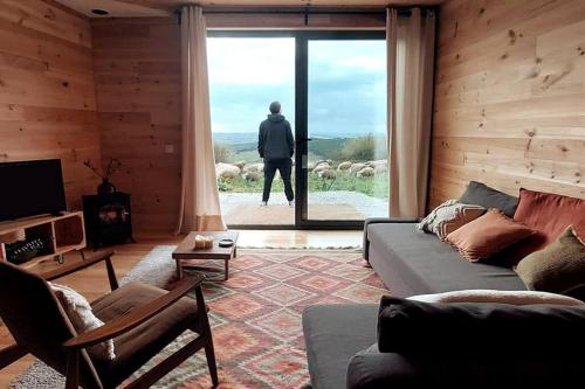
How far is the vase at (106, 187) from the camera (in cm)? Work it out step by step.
Opposite edges: (97, 187), (115, 187)
Actual size ~ 20.2 cm
Size in pixels = 115 - 97 = 18 px
Focal length ~ 390 px
Depth = focal length * actual size / size in pixels = 390 * 20.2 / 18 = 437.7 cm
